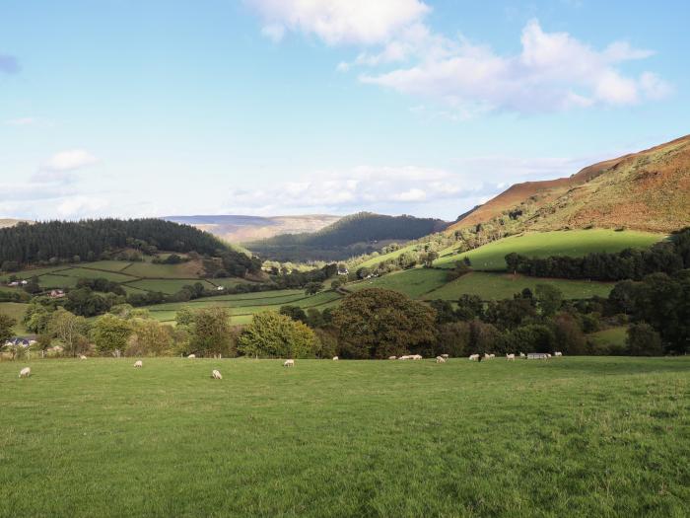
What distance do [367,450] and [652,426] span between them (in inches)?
351

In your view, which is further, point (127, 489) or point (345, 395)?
point (345, 395)

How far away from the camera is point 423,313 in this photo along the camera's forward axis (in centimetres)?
7900

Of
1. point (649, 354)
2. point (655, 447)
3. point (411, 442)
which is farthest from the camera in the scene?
point (649, 354)

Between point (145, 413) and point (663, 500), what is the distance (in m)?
23.6

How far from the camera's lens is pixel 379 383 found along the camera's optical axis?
35.6m

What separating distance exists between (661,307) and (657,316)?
314 cm

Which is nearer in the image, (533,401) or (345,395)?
(533,401)

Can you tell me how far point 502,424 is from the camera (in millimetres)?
15547

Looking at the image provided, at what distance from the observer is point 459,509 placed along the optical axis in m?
9.34

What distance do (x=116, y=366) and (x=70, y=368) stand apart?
4271mm

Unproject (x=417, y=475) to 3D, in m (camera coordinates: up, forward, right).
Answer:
(-5.85, 11.38, 1.96)

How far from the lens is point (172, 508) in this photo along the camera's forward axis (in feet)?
36.6

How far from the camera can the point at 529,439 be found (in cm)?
1331

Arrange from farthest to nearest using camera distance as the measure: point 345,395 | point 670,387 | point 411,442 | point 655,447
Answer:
point 345,395, point 670,387, point 411,442, point 655,447

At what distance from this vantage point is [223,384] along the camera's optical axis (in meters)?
36.2

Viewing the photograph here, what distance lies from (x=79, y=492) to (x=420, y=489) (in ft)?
32.7

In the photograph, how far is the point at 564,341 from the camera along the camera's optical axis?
258ft

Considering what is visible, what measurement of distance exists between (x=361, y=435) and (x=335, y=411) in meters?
5.75

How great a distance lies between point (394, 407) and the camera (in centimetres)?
2166

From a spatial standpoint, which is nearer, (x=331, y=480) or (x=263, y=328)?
(x=331, y=480)

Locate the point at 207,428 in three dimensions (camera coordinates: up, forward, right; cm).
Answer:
(-793, 1966, -643)

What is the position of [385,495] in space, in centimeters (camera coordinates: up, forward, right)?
(-577, 1026, 100)
